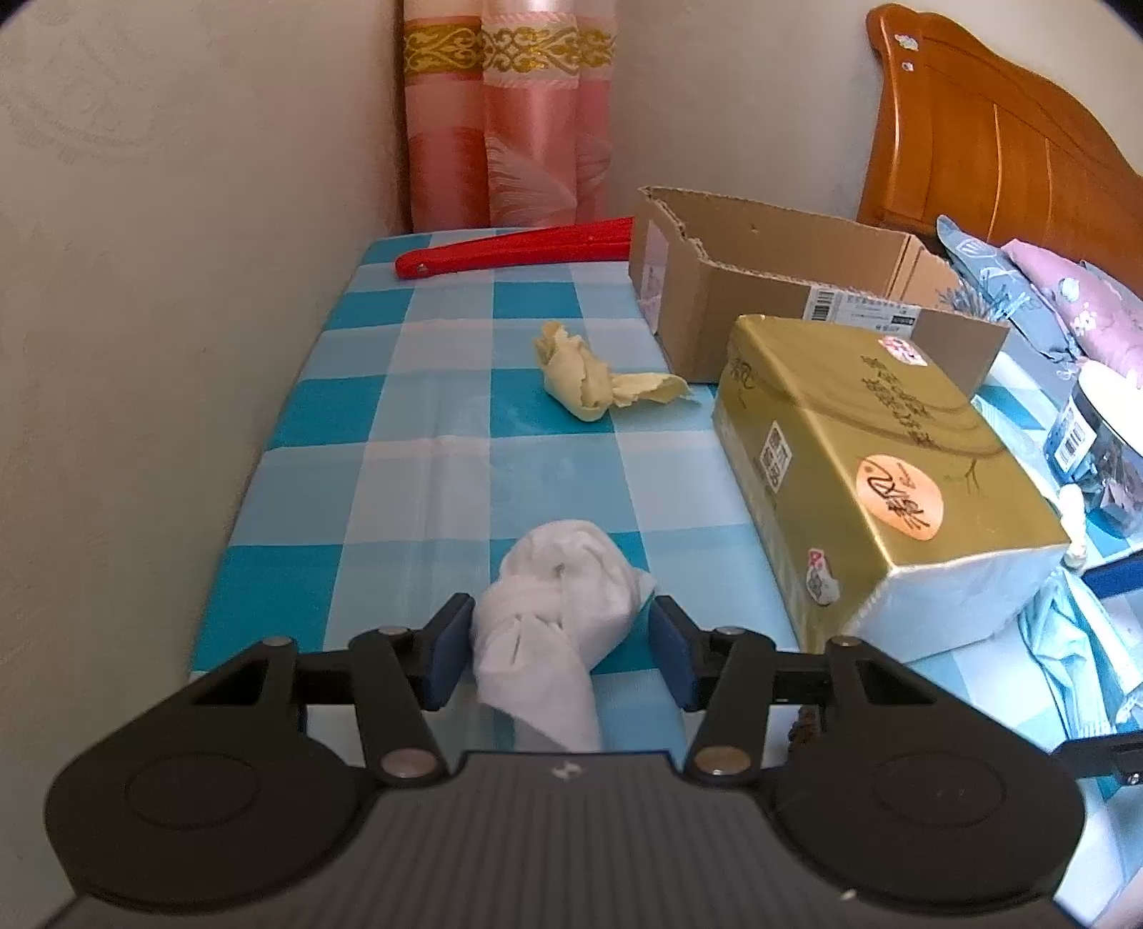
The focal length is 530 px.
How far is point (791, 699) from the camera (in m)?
0.091
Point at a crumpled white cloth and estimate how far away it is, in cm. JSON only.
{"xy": [554, 614], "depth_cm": 13.1}
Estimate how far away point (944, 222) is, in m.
0.871
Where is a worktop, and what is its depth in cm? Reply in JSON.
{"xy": [400, 429], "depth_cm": 23.6}
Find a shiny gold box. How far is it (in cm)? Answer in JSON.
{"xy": [865, 464], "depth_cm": 13.7}
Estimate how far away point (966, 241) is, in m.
0.835
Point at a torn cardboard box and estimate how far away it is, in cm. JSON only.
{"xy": [779, 279], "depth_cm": 22.3}
